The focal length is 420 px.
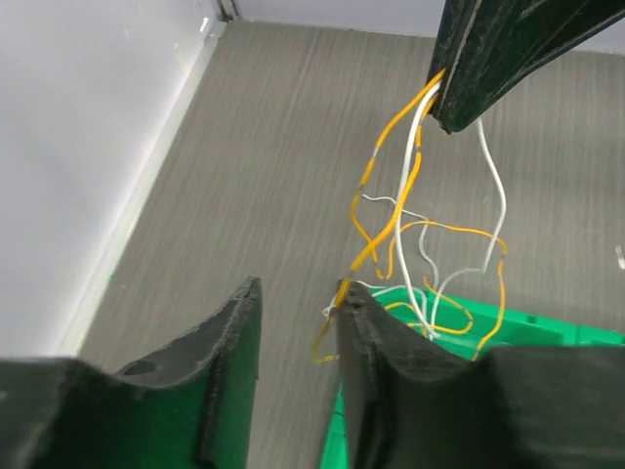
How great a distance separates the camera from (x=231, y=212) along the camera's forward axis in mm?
522

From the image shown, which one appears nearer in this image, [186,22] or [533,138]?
[533,138]

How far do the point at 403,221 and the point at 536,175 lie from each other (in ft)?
0.535

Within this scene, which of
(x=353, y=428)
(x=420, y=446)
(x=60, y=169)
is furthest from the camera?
(x=60, y=169)

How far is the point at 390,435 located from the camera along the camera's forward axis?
0.208ft

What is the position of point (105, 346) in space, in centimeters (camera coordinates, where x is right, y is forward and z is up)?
(-23.5, 47.6, -12.7)

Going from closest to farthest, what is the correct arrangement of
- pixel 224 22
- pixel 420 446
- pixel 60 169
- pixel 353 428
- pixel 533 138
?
pixel 420 446, pixel 353 428, pixel 60 169, pixel 533 138, pixel 224 22

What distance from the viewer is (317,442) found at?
1.336ft

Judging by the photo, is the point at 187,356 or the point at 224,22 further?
the point at 224,22

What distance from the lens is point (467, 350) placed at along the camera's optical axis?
1.363 feet

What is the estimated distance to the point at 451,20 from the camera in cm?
12.4

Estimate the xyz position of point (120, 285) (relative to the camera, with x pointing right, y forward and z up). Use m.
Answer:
(-0.230, 0.504, -0.062)

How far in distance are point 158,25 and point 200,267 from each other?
329 millimetres

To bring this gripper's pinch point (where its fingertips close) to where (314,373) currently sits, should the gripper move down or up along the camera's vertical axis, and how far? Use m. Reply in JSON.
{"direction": "down", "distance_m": 0.124}

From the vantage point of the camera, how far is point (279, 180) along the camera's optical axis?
20.87 inches

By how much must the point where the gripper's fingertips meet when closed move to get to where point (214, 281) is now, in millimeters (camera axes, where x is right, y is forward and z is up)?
(-110, 339, -36)

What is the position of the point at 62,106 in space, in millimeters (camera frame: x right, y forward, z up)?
(-263, 439, 135)

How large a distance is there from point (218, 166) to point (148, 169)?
9.9 cm

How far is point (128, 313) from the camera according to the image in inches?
19.21

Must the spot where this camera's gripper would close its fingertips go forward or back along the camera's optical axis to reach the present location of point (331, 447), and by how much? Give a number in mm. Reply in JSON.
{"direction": "forward", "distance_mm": 221}

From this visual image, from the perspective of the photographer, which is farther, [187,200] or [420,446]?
[187,200]

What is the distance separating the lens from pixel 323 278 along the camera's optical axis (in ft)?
1.547

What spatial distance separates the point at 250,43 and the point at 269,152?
20.4cm

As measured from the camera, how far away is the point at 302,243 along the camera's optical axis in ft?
1.615

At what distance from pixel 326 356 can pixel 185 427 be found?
397 mm

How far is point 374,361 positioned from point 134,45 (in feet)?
1.848

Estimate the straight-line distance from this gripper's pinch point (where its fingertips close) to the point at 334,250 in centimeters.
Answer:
33.5
